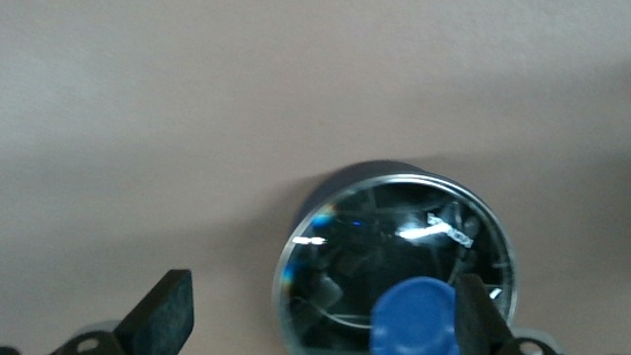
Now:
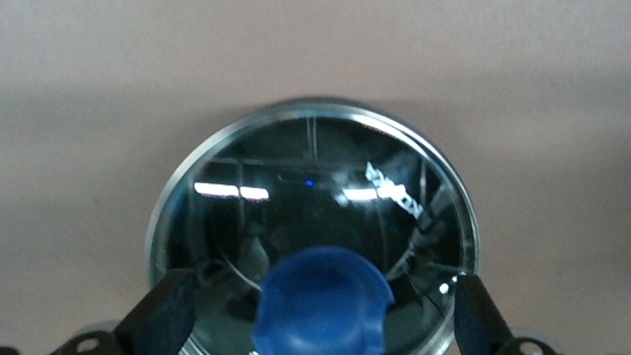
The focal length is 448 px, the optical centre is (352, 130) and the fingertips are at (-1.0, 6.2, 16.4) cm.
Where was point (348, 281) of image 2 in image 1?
[432, 300]
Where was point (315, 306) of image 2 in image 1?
[411, 321]
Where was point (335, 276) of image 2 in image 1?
[423, 297]
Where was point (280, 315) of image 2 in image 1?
[390, 331]
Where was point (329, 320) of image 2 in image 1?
[422, 330]
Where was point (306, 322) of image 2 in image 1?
[406, 333]
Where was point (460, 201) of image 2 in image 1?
[495, 230]
